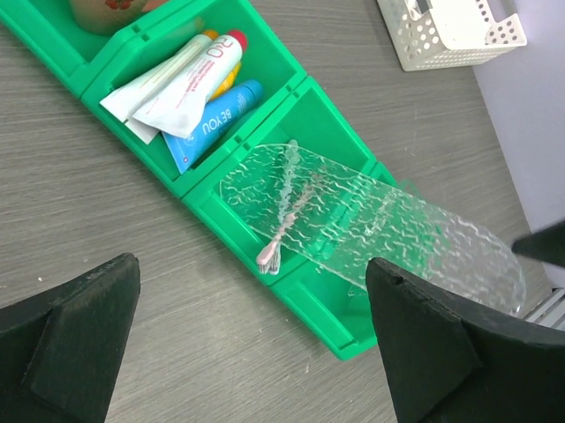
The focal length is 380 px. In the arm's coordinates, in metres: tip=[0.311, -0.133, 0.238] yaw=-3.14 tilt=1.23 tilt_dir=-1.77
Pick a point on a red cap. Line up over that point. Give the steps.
Red cap: pixel (235, 33)
Spot straight below the gripper: (129, 299)
Gap right in the picture: about 0.062 m
Gap up in the picture: about 0.261 m
Picture right, in the arm's axes = (cos(yaw), sin(yaw)) = (cos(-3.14), sin(-3.14)) = (-1.000, -0.002)
Picture up, in the arm's axes = (-sin(yaw), cos(yaw)) = (0.002, -1.000)
Move = gap right * picture right + gap up * picture up = 0.062 * (-1.000, -0.002) + 0.261 * (0.002, -1.000) = (-0.061, -0.261) m
New position = tip + move = (0.311, -0.133) + (-0.061, -0.261) = (0.250, -0.394) m
Distance to move = sqrt((-0.061)^2 + (-0.261)^2) = 0.268 m
Lined up before moving (within 0.02 m)? 0.268 >= 0.02, so no
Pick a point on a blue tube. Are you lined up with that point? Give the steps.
Blue tube: pixel (237, 100)
Spot straight below the gripper: (129, 299)
Gap right in the picture: about 0.072 m
Gap up in the picture: about 0.190 m
Picture right, in the arm's axes = (cos(yaw), sin(yaw)) = (cos(-3.14), sin(-3.14)) = (-1.000, -0.002)
Picture up, in the arm's axes = (-sin(yaw), cos(yaw)) = (0.002, -1.000)
Move = gap right * picture right + gap up * picture up = 0.072 * (-1.000, -0.002) + 0.190 * (0.002, -1.000) = (-0.072, -0.190) m
New position = tip + move = (0.311, -0.133) + (-0.072, -0.190) = (0.239, -0.323) m
Distance to move = sqrt((-0.072)^2 + (-0.190)^2) = 0.203 m
Lined up (within 0.02 m)? 0.203 >= 0.02, so no
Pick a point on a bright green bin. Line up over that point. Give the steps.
Bright green bin: pixel (272, 66)
Spot straight below the gripper: (129, 299)
Gap right in the picture: about 0.106 m
Gap up in the picture: about 0.237 m
Picture right, in the arm's axes = (cos(yaw), sin(yaw)) = (cos(-3.14), sin(-3.14)) = (-1.000, -0.002)
Picture up, in the arm's axes = (-sin(yaw), cos(yaw)) = (0.002, -1.000)
Move = gap right * picture right + gap up * picture up = 0.106 * (-1.000, -0.002) + 0.237 * (0.002, -1.000) = (-0.106, -0.237) m
New position = tip + move = (0.311, -0.133) + (-0.106, -0.237) = (0.205, -0.370) m
Distance to move = sqrt((-0.106)^2 + (-0.237)^2) = 0.260 m
Lined up before moving (within 0.02 m)? 0.260 >= 0.02, so no
